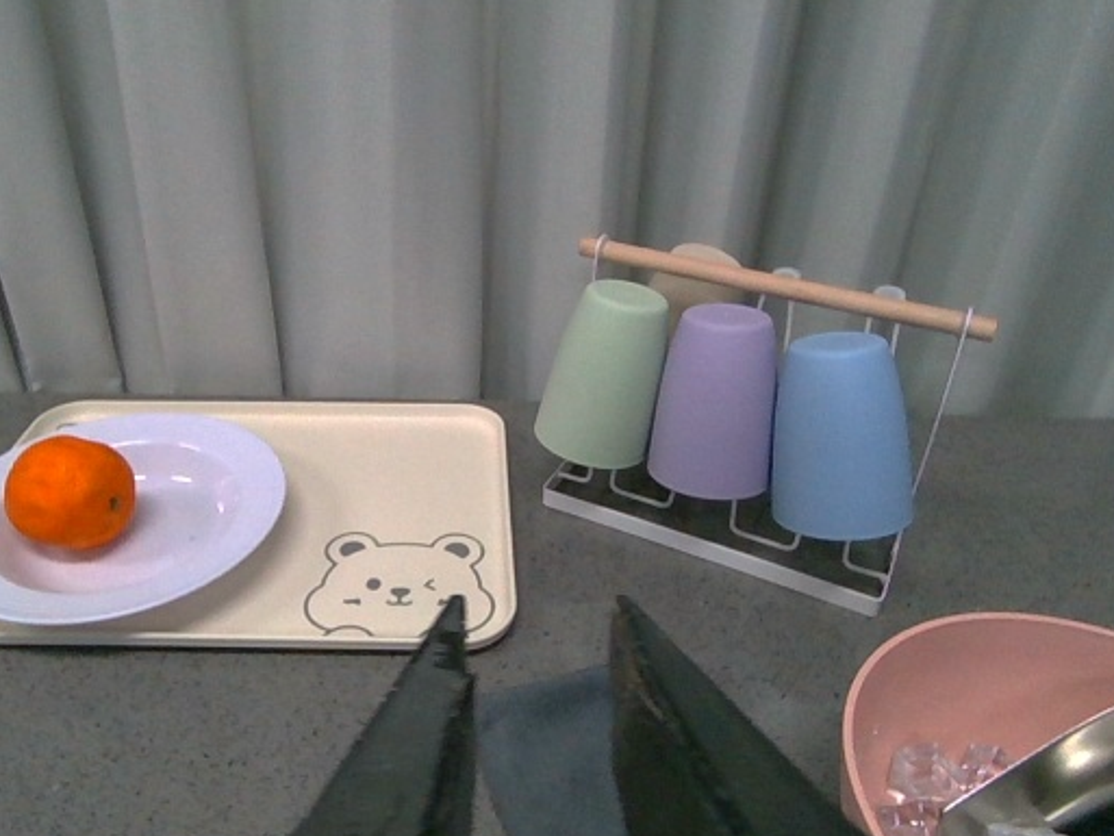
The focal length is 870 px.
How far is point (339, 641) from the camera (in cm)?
50.0
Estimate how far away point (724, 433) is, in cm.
52.2
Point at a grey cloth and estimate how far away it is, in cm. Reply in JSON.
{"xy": [546, 782], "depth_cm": 41.8}
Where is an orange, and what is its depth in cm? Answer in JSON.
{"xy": [70, 494], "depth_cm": 54.1}
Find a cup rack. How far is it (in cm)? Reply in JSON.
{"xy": [791, 287], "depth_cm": 53.8}
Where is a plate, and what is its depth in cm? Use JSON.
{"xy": [190, 522], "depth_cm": 60.7}
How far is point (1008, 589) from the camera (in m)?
0.55
